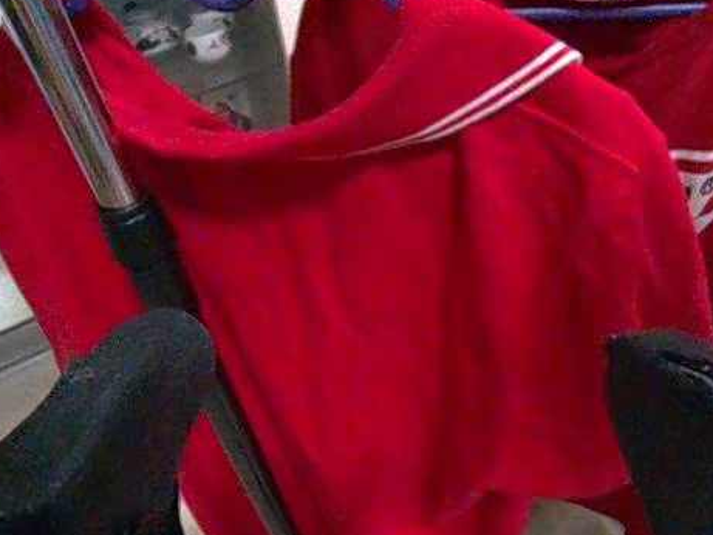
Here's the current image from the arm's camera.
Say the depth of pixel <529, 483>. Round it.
33 cm
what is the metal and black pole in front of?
the pole is in front of the red garment with the striped collar.
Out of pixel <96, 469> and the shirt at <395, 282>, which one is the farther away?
the shirt at <395, 282>
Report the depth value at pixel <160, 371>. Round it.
8 cm
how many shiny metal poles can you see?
there is one shiny metal pole.
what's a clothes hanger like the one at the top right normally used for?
hanging up clothes
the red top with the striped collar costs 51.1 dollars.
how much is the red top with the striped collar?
it costs 51.1 dollars.
